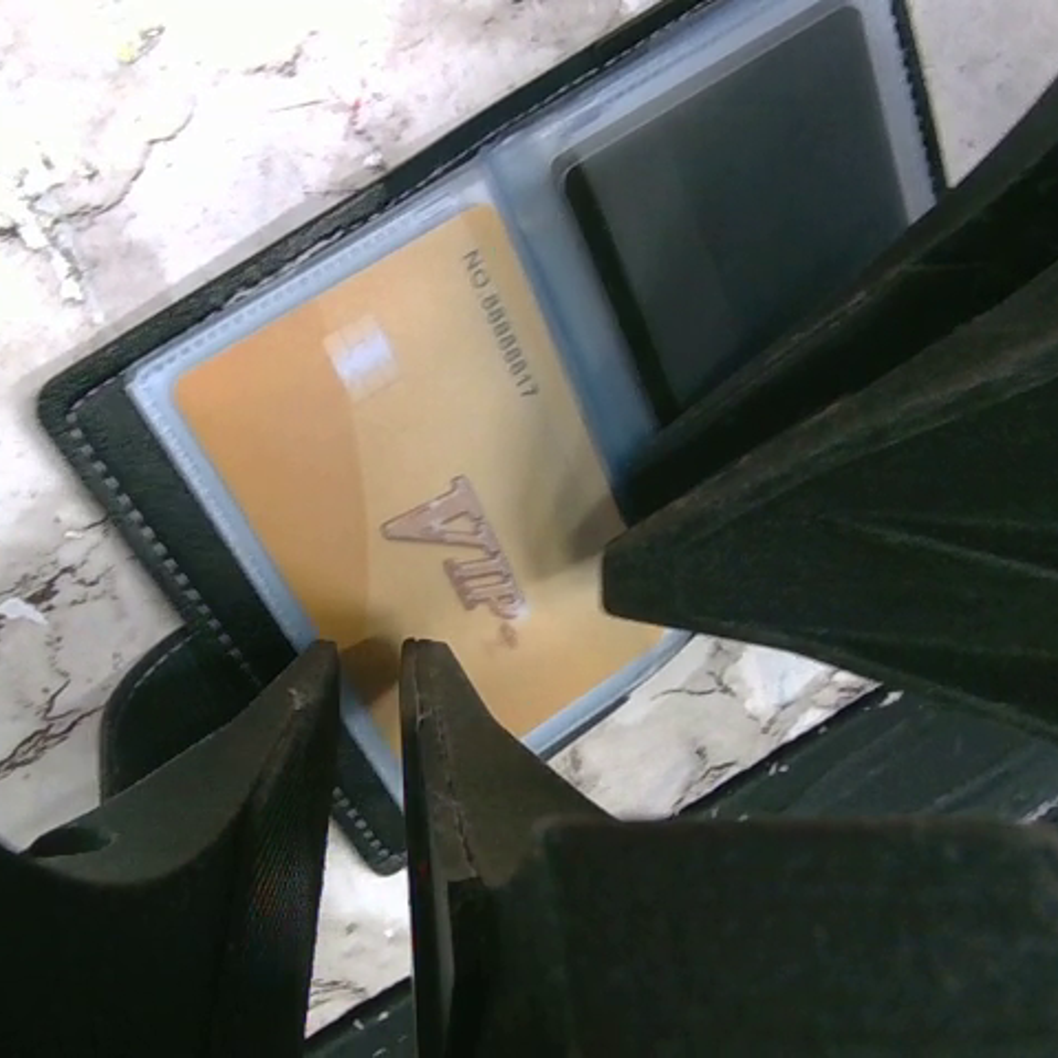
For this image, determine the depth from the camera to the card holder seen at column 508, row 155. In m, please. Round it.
Maybe 0.14 m.
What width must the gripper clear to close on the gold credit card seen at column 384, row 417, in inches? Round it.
Looks like 2 in.
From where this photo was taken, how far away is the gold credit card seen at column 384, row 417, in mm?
Its depth is about 143 mm.
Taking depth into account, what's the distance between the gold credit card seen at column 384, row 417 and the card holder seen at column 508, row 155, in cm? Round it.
Best guess: 4 cm.
